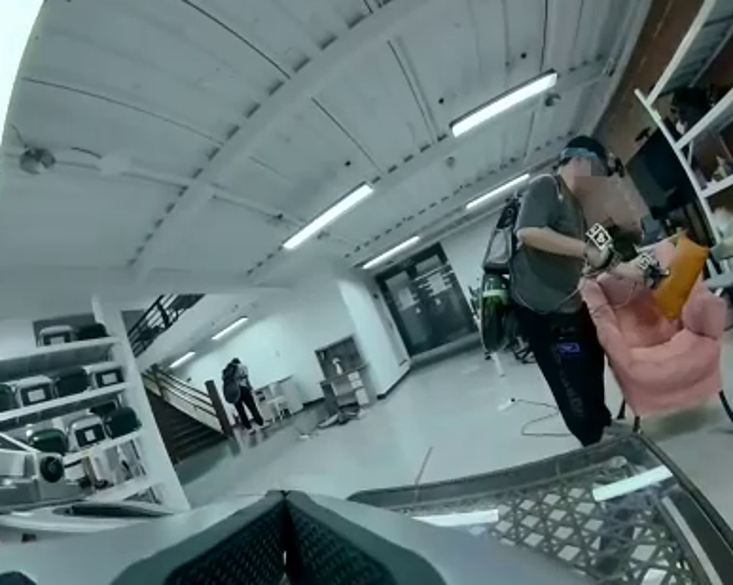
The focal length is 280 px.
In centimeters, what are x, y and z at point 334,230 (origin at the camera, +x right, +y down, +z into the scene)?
(-49.2, -101.1, 465.4)

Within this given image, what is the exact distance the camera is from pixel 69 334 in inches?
60.41

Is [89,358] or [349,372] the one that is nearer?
[89,358]

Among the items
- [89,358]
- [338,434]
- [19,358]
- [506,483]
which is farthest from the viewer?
[338,434]

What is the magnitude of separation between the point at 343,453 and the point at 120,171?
128.37 inches

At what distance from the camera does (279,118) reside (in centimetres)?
198.1

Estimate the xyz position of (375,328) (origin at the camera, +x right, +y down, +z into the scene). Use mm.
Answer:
(182, 646, 5273)

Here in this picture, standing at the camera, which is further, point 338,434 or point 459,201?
point 459,201

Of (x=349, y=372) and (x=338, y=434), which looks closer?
(x=338, y=434)

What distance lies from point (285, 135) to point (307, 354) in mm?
3398

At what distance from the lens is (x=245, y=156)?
2123 millimetres

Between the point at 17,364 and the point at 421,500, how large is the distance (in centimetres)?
277.8

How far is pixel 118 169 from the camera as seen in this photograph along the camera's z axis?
53.74 inches

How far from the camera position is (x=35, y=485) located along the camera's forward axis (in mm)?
68

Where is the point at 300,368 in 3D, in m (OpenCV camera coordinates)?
(-1.109, 1.292, 4.692)

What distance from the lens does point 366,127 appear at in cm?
286.6

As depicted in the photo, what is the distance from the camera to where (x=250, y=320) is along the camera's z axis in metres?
4.858

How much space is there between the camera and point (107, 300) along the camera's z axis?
227.4cm

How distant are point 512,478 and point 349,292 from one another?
15.249ft

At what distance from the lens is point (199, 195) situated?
7.315ft

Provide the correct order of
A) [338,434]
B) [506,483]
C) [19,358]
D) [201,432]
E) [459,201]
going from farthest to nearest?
[459,201]
[201,432]
[338,434]
[19,358]
[506,483]

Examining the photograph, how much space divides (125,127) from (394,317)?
500.5cm

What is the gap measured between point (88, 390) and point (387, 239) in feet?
16.969
